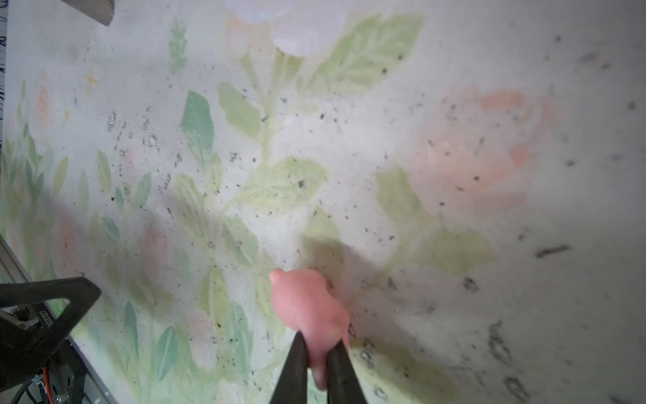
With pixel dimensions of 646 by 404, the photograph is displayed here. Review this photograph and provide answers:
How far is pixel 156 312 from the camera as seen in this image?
18.7cm

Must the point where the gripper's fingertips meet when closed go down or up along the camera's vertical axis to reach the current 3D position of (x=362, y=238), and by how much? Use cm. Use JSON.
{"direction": "up", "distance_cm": 3.9}

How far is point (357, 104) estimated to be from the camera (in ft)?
0.350

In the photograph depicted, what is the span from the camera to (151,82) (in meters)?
0.180

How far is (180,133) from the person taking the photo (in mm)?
166

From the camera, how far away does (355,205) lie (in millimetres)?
108

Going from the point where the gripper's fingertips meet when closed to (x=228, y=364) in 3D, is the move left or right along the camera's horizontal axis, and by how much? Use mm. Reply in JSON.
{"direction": "left", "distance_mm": 57}

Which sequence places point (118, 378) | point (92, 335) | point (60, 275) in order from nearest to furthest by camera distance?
point (118, 378) < point (92, 335) < point (60, 275)

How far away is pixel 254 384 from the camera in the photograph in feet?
0.462

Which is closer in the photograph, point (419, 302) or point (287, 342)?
point (419, 302)

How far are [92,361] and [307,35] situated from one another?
361 mm

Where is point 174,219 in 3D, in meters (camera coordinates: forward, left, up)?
(0.172, 0.108, -0.004)

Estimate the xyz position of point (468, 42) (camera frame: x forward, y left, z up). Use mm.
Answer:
(86, -58, 61)

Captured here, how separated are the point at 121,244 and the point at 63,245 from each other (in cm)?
14.0

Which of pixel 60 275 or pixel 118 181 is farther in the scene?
pixel 60 275

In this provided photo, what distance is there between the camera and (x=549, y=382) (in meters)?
0.079

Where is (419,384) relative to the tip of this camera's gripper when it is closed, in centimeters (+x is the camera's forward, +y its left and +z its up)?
(0.4, -4.5, -1.9)

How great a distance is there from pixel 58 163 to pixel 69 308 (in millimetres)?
237

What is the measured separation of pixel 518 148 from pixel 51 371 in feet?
1.572

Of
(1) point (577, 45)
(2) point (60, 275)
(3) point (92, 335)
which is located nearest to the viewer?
(1) point (577, 45)

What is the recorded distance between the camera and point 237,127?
0.462ft

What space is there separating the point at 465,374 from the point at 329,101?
0.126 metres

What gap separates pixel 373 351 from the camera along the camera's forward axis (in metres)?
0.107

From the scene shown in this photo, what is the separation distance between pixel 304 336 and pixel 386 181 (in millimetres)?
69

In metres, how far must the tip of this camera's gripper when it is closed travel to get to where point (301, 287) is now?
0.022

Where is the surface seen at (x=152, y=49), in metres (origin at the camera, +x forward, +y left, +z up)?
(0.179, 0.129, 0.121)

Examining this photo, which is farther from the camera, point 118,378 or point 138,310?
point 118,378
